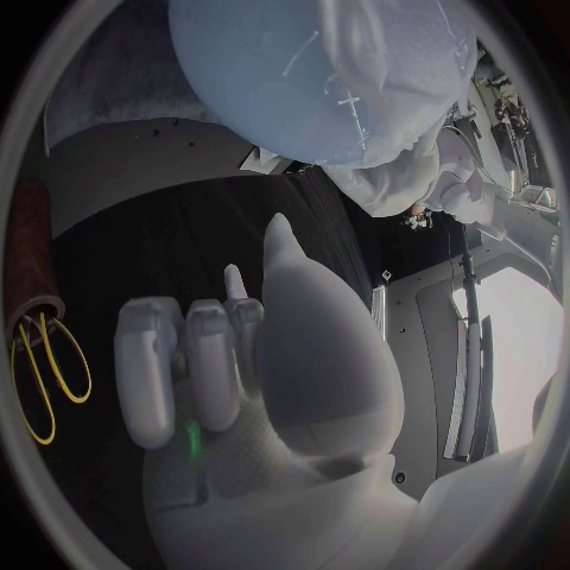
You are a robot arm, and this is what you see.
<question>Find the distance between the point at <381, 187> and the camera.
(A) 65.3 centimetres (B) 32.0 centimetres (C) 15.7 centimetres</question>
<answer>C</answer>
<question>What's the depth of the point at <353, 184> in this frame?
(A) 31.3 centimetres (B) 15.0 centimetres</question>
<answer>B</answer>
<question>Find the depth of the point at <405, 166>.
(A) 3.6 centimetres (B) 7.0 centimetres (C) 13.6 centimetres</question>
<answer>C</answer>
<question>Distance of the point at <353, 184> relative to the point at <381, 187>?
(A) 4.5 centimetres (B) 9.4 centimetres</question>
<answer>A</answer>
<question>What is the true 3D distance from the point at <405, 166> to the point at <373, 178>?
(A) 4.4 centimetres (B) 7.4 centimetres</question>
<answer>A</answer>
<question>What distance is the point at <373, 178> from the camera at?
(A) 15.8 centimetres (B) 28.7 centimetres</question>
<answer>A</answer>
